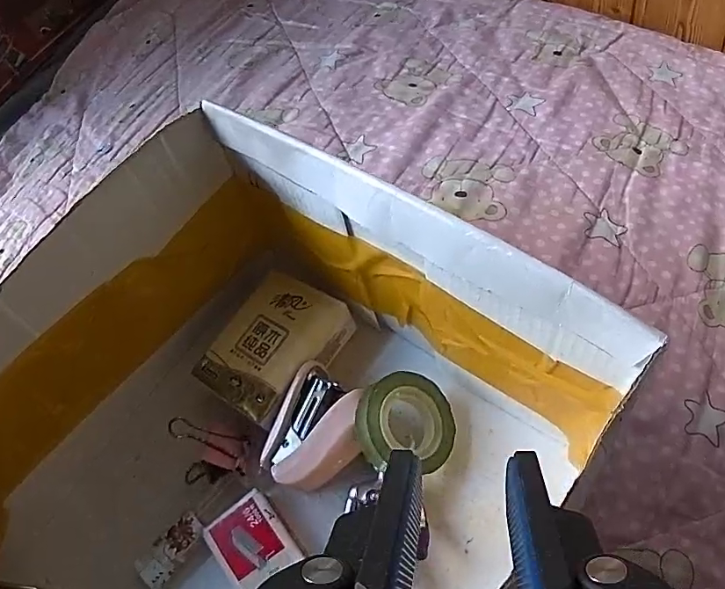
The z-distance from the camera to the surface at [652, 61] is 37.6 centimetres.
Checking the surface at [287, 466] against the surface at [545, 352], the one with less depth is the surface at [545, 352].
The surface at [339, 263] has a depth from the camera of 25.4 centimetres.
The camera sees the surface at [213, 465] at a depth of 26.2 centimetres.
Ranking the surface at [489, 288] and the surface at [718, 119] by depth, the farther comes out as the surface at [718, 119].
